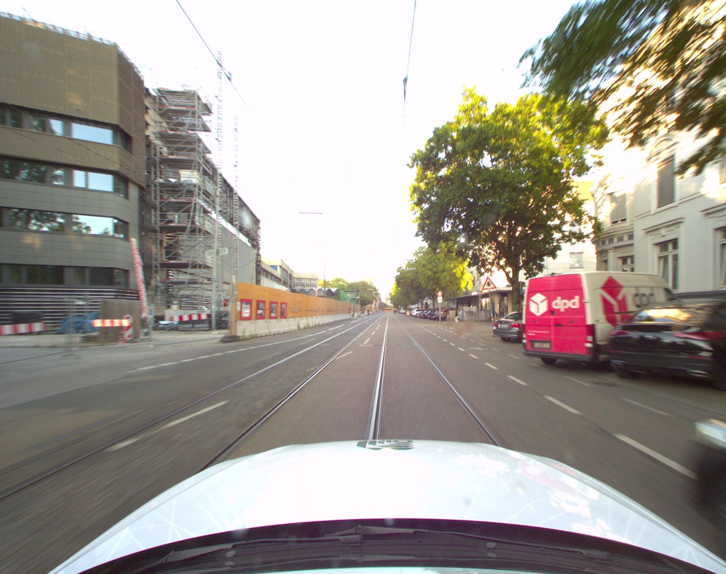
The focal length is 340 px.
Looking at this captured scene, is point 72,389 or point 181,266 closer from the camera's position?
point 72,389

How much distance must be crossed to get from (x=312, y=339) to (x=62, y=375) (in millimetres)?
9983

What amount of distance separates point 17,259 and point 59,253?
206 centimetres

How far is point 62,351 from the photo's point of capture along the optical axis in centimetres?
1372

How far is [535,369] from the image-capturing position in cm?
845

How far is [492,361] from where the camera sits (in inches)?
387

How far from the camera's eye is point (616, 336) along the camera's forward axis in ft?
22.5

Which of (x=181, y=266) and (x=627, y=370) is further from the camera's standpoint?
(x=181, y=266)

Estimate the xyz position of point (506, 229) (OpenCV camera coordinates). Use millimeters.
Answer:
(7364, -2877, 17431)

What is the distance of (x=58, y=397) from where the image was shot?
6.52 meters

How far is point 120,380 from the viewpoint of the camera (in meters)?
7.95

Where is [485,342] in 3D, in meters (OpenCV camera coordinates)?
(5.70, 2.54, 15.47)

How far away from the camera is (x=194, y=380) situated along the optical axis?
7.57m

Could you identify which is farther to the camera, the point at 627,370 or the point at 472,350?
the point at 472,350

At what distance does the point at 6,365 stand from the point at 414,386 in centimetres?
1214

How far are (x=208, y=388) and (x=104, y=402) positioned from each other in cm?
158

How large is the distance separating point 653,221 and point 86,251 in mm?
32641

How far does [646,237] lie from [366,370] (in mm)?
15302

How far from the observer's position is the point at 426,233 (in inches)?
644

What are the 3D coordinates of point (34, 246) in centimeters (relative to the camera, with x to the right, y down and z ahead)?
(-2073, -242, 2311)

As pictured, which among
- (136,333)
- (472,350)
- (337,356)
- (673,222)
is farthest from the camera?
(136,333)

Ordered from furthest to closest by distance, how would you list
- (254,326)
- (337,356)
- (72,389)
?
(254,326) > (337,356) > (72,389)

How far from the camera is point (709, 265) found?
12.0m
